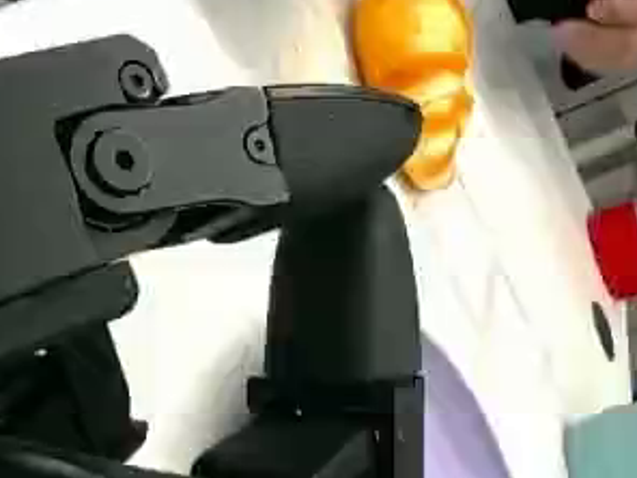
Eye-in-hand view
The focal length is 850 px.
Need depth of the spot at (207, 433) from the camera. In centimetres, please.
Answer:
23.5 cm
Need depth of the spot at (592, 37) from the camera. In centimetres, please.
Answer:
60.9 cm
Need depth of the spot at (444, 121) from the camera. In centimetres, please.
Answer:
41.0 cm
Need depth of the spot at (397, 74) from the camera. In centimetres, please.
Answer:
40.3 cm
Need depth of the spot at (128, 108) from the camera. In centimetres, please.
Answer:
8.7 cm
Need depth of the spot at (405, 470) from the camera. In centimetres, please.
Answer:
11.1 cm
